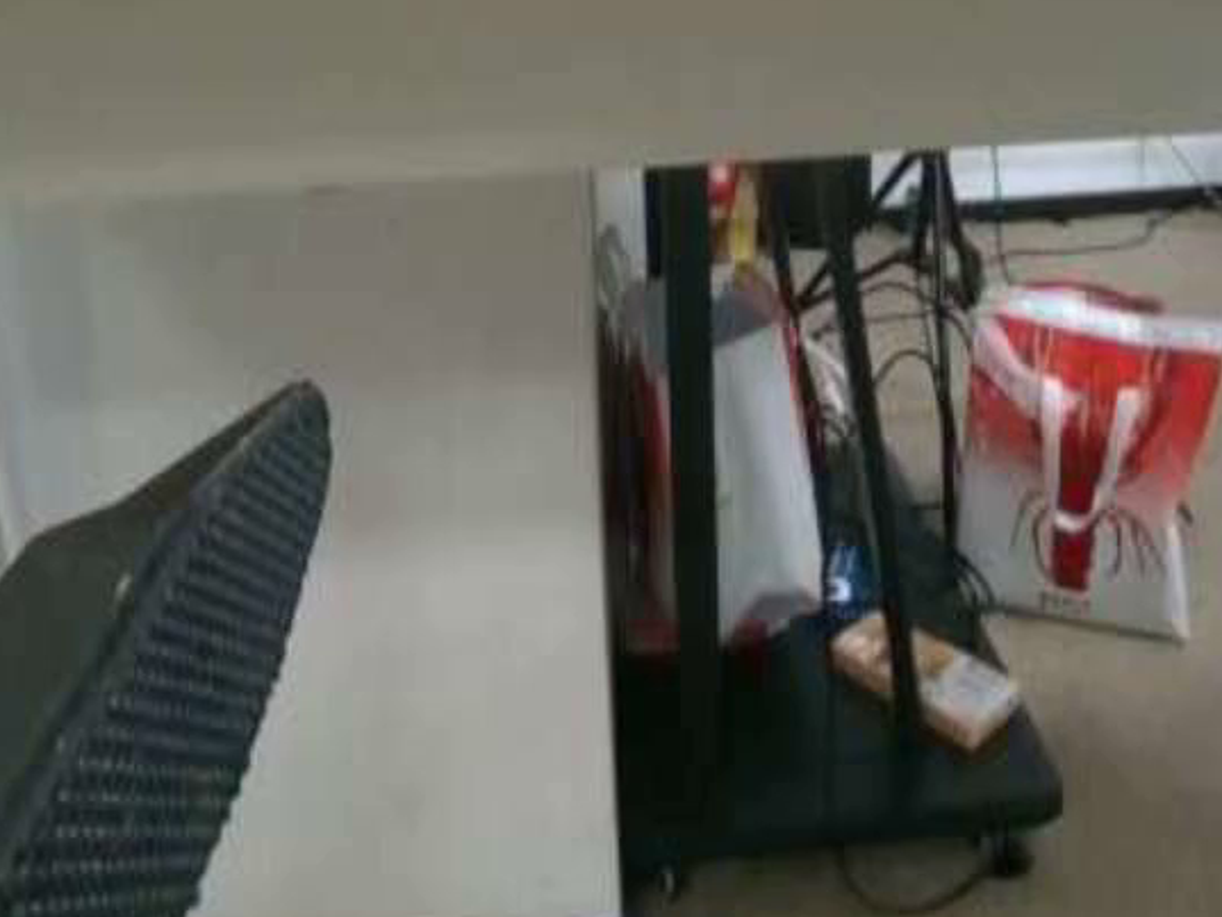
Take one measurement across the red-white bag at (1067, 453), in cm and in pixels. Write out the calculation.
Actual size ≈ 26.2 cm
Opposite edges: (965, 441), (1191, 469)
Size in pixels = √((1191 - 965)² + (469 - 441)²) = 228 px
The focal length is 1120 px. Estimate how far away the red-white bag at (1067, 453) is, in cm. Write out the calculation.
Distance from the camera = focal length × actual size / size in pixels = 1120 × 26.2 / 228 = 128.7 cm
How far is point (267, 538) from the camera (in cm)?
10.5
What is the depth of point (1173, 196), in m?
3.090
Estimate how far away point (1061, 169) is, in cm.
299.6
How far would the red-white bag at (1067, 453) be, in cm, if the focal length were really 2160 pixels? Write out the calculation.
Distance from the camera = focal length × actual size / size in pixels = 2160 × 26.2 / 228 = 248.2 cm
